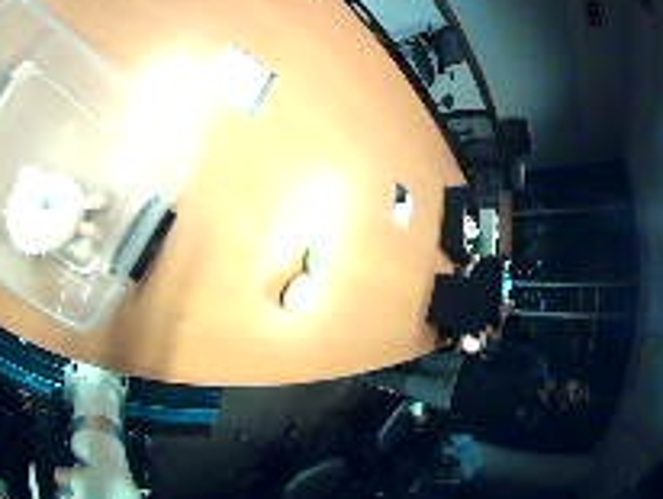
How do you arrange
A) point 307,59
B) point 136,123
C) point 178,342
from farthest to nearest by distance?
point 307,59 > point 178,342 > point 136,123

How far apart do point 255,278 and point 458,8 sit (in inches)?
121.91

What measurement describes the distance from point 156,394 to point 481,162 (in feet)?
7.310

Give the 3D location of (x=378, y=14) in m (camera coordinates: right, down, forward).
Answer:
(0.590, -2.501, 1.822)

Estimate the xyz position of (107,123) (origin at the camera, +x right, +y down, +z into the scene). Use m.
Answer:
(-0.392, -0.203, 0.272)

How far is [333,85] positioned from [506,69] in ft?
9.787

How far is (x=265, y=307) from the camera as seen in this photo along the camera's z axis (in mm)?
581

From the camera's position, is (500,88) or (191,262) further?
(500,88)

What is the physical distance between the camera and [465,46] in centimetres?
186.6

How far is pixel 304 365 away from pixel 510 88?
3675mm

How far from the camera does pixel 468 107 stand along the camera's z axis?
8.839 ft

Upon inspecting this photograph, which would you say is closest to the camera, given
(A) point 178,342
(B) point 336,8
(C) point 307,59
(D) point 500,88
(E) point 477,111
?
(A) point 178,342

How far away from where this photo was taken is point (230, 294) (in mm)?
513

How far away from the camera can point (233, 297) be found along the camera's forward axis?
51.8 centimetres

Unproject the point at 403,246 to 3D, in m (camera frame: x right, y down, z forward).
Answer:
(0.315, -0.008, 1.036)

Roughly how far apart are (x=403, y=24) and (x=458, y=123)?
1.547 m

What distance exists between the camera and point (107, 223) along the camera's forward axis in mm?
314

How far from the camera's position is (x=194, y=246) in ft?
1.463

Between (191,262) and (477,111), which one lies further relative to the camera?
(477,111)

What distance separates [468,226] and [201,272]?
4.686 ft

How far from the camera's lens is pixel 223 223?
0.485 meters

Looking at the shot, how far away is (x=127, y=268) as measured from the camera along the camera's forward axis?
0.231 meters

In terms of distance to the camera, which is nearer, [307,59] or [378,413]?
[307,59]
